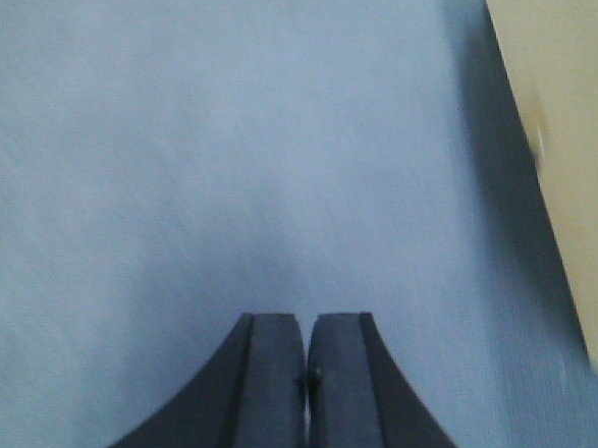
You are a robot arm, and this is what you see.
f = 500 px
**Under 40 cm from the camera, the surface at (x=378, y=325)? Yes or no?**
Yes.

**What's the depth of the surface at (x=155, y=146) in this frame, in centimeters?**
38.2 cm.

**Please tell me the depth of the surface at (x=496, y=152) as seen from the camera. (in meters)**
0.356 m.

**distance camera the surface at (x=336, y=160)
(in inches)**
14.3 in.

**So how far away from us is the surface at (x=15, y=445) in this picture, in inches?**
11.8 in.

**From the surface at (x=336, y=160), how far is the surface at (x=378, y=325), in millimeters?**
122 mm.

